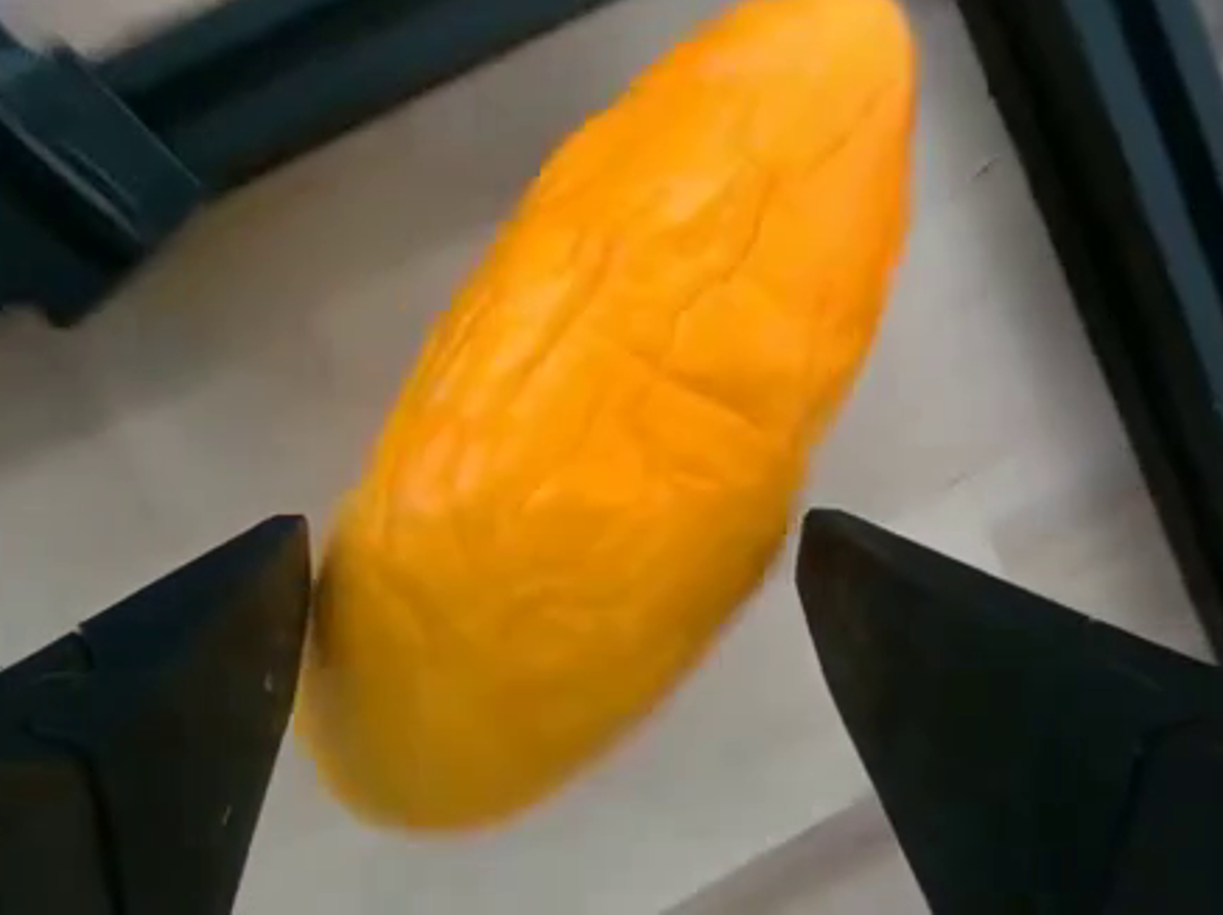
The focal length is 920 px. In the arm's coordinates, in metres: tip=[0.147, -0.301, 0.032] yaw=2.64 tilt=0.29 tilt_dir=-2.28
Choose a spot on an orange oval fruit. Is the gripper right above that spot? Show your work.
Orange oval fruit: pixel (611, 440)
Spot straight below the gripper: (577, 561)
Offset right in the image ≈ 0.001 m
Offset up in the image ≈ 0.017 m
Image right, in the arm's axes = (cos(yaw), sin(yaw)) = (cos(2.64), sin(2.64)) = (-0.877, 0.481)
Image up, in the arm's axes = (-sin(yaw), cos(yaw)) = (-0.481, -0.877)
Move = offset right * image right + offset up * image up = 0.001 * (-0.877, 0.481) + 0.017 * (-0.481, -0.877) = (-0.009, -0.014) m
Goal = tip + move = (0.147, -0.301) + (-0.009, -0.014) = (0.138, -0.315) m
Distance to move = sqrt((-0.009)^2 + (-0.014)^2) = 0.017 m
Lined up (within 0.02 m)? 0.017 < 0.02, so yes
